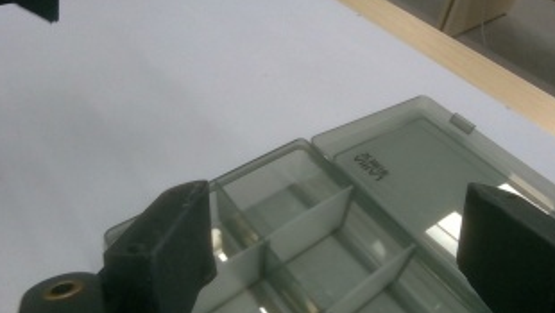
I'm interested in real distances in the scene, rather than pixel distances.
The distance of the spot at pixel <350, 262> from the spot at pixel <475, 161> is about 0.14 metres.
The distance from the camera to the spot at pixel <212, 84> comes out to 0.35 metres.
Measured from the camera, the spot at pixel <36, 236> is 0.24 metres away.
The camera is separated from the spot at pixel <537, 108> by 0.39 metres.
The spot at pixel <276, 272> lies at roughly 0.20 metres from the camera.
Looking through the camera, the spot at pixel <350, 262> is about 0.23 metres away.
